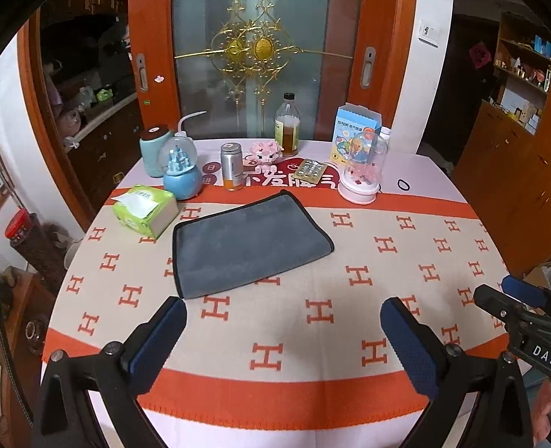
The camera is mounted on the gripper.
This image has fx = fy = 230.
Question: What's the distance to the pill blister from the camera position?
Answer: 643mm

Question: Need depth of point [413, 213] from the camera.
Answer: 544mm

Question: camera to the pink toy distance pls
Answer: 600mm

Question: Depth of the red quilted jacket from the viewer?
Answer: not in the image

Question: Guess how far point [93, 169] is from the lens.
Answer: 1146mm

Question: Give a pixel on the green tissue pack, and its distance along the optical axis in millimetres.
Answer: [147, 212], 425mm

